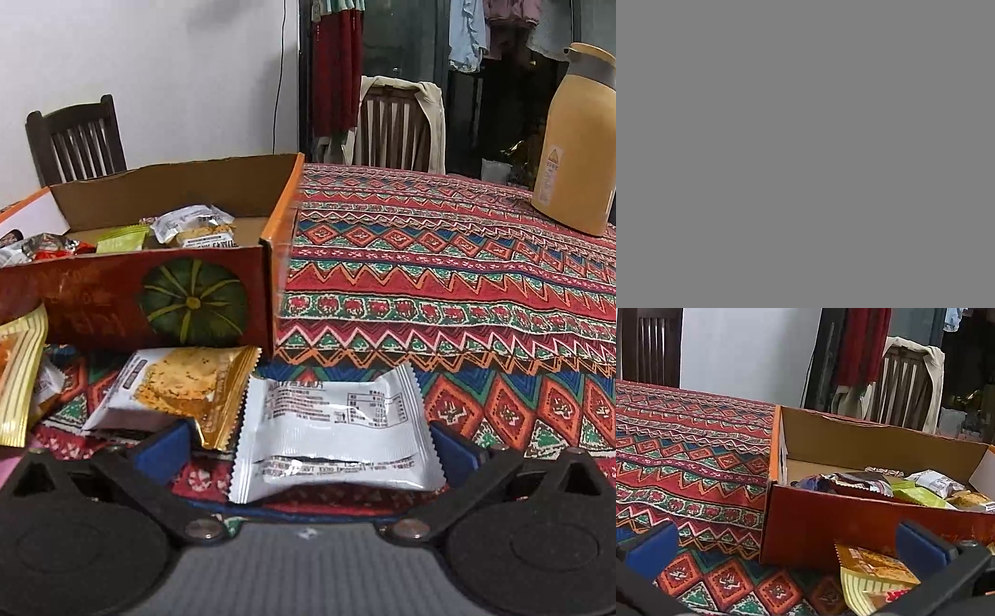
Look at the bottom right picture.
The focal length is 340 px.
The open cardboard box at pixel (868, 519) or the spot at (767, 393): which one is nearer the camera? open cardboard box at pixel (868, 519)
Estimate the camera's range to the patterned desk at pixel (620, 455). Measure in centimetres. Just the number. 36
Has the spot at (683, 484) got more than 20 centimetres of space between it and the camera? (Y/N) Y
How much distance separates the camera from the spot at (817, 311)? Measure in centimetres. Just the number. 184
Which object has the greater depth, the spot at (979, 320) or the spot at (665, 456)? spot at (979, 320)
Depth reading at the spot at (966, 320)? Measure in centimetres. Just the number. 317
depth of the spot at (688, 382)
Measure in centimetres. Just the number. 148
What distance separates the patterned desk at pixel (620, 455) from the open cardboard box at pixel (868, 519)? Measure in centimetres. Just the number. 29
